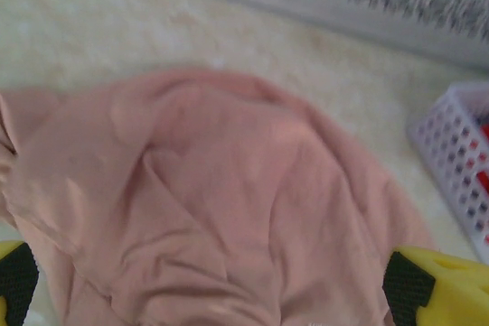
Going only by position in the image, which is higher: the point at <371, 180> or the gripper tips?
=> the point at <371, 180>
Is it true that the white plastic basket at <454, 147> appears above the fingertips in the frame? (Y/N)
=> Y
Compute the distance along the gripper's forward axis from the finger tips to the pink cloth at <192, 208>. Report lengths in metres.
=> roughly 0.162 metres
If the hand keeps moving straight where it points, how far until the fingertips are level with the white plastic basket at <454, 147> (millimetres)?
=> roughly 274 millimetres
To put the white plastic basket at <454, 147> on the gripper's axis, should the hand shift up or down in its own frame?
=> down
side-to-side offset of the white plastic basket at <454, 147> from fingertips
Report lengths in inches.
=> 10.6 inches right
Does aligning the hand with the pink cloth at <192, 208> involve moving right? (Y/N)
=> N
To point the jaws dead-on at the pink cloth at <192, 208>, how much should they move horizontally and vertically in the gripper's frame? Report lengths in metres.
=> 0.013 metres left / 0.109 metres down
